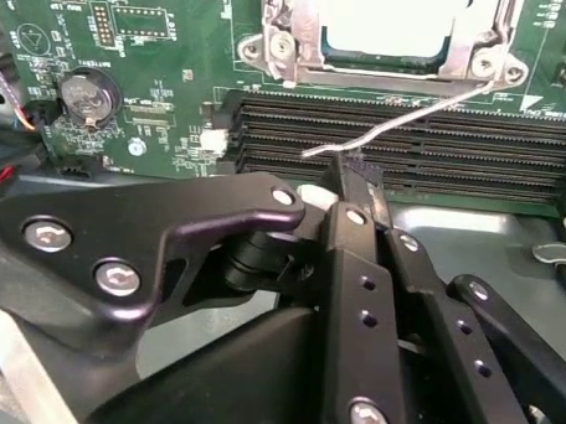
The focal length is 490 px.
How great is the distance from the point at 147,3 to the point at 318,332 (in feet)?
0.467

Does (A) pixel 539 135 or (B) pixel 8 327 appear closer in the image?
(B) pixel 8 327

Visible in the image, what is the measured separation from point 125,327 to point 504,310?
8.7cm

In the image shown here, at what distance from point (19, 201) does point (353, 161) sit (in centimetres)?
9.9

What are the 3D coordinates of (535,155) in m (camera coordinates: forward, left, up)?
(0.183, -0.097, 0.022)

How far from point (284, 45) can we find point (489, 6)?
6.8 cm

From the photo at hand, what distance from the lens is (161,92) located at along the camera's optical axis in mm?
197

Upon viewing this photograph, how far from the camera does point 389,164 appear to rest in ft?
0.648

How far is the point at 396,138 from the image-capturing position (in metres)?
0.189

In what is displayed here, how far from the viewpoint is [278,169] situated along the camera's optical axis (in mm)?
207

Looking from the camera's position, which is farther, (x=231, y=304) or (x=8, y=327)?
(x=231, y=304)

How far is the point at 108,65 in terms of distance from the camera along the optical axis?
0.635 feet

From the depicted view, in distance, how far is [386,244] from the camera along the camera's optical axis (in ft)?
0.406

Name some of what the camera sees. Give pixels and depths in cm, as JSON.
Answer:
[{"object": "thin silver locking lever", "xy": [386, 127], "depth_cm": 18.7}]

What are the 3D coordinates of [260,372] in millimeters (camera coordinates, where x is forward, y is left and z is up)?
(73, 3, -24)

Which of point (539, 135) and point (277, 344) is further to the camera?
point (539, 135)

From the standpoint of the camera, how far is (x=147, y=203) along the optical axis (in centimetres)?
9.2

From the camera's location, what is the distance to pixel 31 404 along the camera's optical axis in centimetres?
7.1
